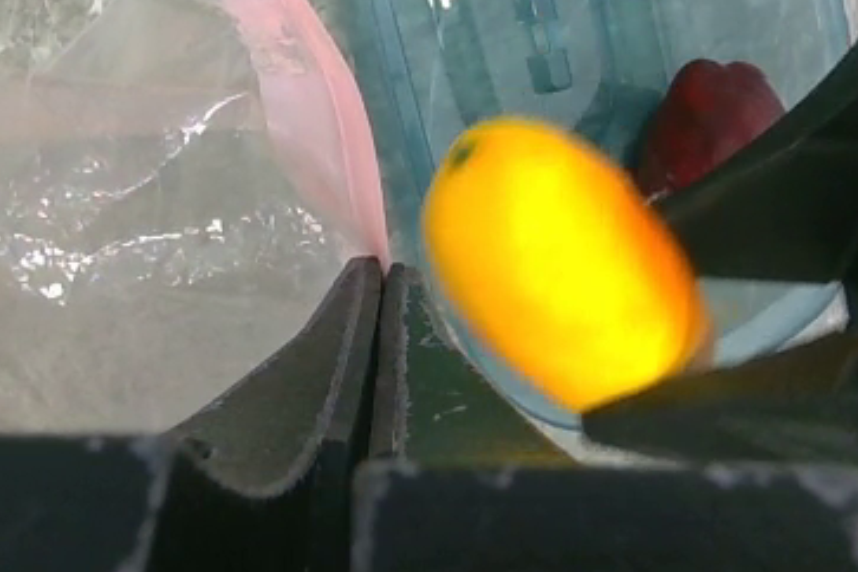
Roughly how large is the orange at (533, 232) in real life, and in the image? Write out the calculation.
Physical size: about 7.8 cm
Opposite edges: (460, 138), (650, 383)
Size in the image = sqrt((650 - 460)^2 + (383 - 138)^2) = 310 px
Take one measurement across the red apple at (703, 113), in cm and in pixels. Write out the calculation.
Physical size: about 7.4 cm
Opposite edges: (636, 166), (759, 71)
Size in the image = sqrt((759 - 636)^2 + (166 - 71)^2) = 155 px
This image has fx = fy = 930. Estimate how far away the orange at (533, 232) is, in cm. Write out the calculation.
Depth = focal length * physical size / size in the image = 930 * 7.8 / 310 = 23.4 cm
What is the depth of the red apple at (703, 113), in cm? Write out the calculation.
Depth = focal length * physical size / size in the image = 930 * 7.4 / 155 = 44.4 cm
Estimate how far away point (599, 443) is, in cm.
24.4
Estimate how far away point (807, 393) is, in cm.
20.5
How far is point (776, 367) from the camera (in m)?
0.215
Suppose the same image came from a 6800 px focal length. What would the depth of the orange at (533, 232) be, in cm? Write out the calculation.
Depth = focal length * physical size / size in the image = 6800 * 7.8 / 310 = 171.1 cm
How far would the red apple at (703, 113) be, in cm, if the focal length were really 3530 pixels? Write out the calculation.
Depth = focal length * physical size / size in the image = 3530 * 7.4 / 155 = 168.5 cm
